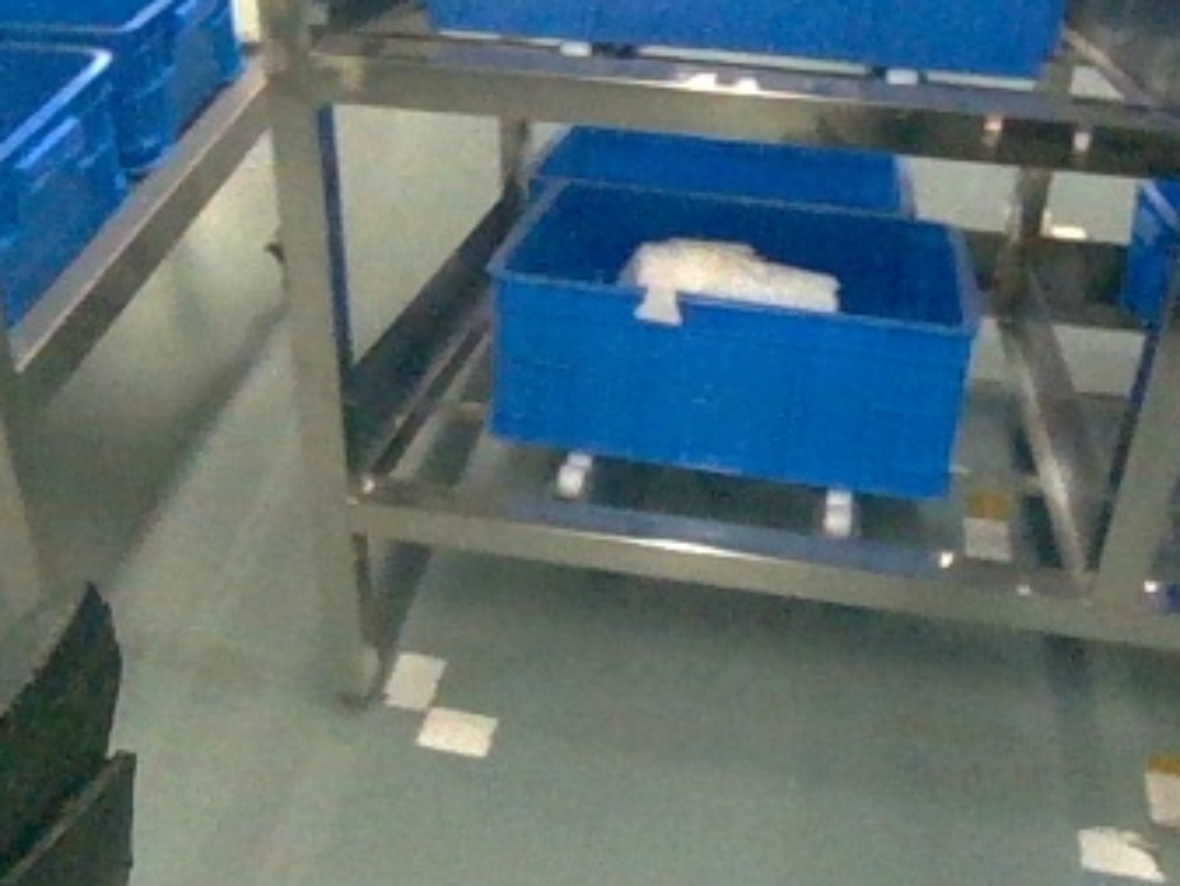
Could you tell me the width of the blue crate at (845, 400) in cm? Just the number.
41

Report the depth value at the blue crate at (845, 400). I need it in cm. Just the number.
123

